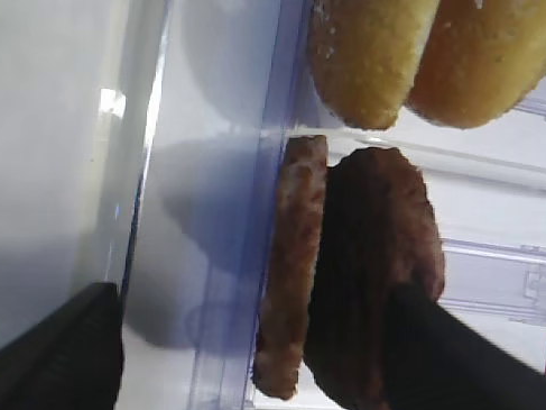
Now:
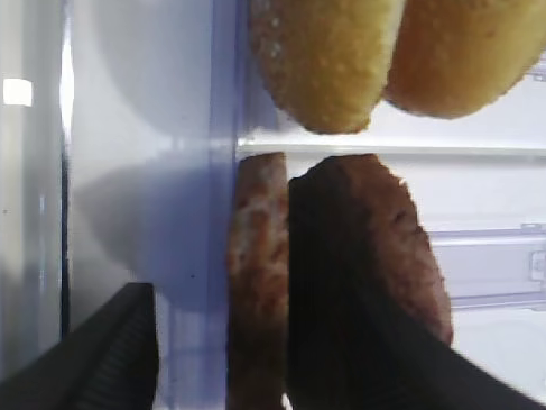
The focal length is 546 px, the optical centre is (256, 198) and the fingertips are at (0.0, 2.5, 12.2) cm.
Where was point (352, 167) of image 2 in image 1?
[379, 154]
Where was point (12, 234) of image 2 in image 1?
[95, 177]
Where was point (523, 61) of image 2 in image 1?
[523, 85]
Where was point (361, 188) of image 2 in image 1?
[385, 168]
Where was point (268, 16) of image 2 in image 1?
[327, 26]
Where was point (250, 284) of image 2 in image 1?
[293, 217]
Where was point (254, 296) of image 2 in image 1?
[295, 226]
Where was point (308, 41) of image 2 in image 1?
[356, 46]
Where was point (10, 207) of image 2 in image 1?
[97, 157]
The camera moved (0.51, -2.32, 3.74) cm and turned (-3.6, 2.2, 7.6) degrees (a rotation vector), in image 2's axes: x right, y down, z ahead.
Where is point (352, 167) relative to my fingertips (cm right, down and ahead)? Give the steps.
In image 1: (379, 154)
Lens distortion: small
Without the rotation = (379, 154) rotated by (3.6, -2.2, -7.6) degrees = (349, 105)
Disparity in y = 105 − 167 = -62 px
Pixels from centre = 105 − 198 = -93 px
Depth = (focal length × move down − pixels from centre × move ahead) / disparity = (546 × (-2.32) − (-93) × 3.74) / (-62) = (-1266.72 − (-347.82)) / (-62) = -918.9 / (-62) = 14.8 cm
Right of the camera = (x − centre x) × depth / focal length = (352 − 256) × 14.8 / 546 = 2.6 cm
Down from the camera = (y − centre y) × depth / focal length = (167 − 198) × 14.8 / 546 = -0.8 cm
From the fingertips = (right, down, depth) − fingertips = (2.6, -0.8, 14.8) − (0.0, 2.5, 12.2) = (2.6, -3.3, 2.6) cm
If I closed now, would that point be between the fingertips? no
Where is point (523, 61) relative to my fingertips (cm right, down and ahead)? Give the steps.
In image 1: (523, 85)
Lens distortion: small
Without the rotation = (523, 85) rotated by (3.6, -2.2, -7.6) degrees = (482, 18)
Disparity in y = 18 − 61 = -43 px
Pixels from centre = 18 − 198 = -180 px
Depth = (focal length × move down − pixels from centre × move ahead) / disparity = (546 × (-2.32) − (-180) × 3.74) / (-43) = (-1266.72 − (-673.2)) / (-43) = -593.52 / (-43) = 13.8 cm
Right of the camera = (x − centre x) × depth / focal length = (523 − 256) × 13.8 / 546 = 6.7 cm
Down from the camera = (y − centre y) × depth / focal length = (61 − 198) × 13.8 / 546 = -3.5 cm
From the fingertips = (right, down, depth) − fingertips = (6.7, -3.5, 13.8) − (0.0, 2.5, 12.2) = (6.7, -6.0, 1.6) cm
If I closed now, would that point be between the fingertips? no
